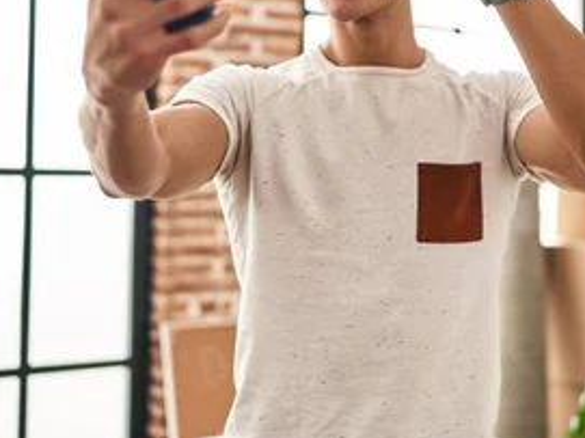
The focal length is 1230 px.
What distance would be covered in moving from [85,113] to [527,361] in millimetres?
3059

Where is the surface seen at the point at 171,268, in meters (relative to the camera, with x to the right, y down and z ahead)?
(-0.34, 0.14, 3.54)

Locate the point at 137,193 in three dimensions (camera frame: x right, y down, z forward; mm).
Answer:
(-141, -24, 1139)

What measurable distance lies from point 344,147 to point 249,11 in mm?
2399

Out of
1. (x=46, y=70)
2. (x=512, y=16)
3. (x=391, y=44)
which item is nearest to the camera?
(x=512, y=16)

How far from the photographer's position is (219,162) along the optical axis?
1.27 meters

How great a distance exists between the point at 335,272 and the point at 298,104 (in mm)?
191

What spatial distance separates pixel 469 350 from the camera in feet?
4.15

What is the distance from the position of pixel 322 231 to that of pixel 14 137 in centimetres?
223

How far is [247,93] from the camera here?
1.31 meters

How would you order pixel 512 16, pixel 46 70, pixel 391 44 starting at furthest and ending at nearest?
pixel 46 70
pixel 391 44
pixel 512 16

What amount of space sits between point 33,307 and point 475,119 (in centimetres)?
230

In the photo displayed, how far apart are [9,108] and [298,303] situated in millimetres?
2245

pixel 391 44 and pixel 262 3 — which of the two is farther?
pixel 262 3

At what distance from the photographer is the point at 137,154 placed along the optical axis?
1061mm

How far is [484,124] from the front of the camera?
132cm

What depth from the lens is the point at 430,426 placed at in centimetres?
123

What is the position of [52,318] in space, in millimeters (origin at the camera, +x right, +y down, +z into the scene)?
(-648, 268, 3441)

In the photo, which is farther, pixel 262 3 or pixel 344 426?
pixel 262 3

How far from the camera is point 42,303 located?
135 inches

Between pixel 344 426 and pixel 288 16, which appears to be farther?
pixel 288 16

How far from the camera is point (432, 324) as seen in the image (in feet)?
4.07

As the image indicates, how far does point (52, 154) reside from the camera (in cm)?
342
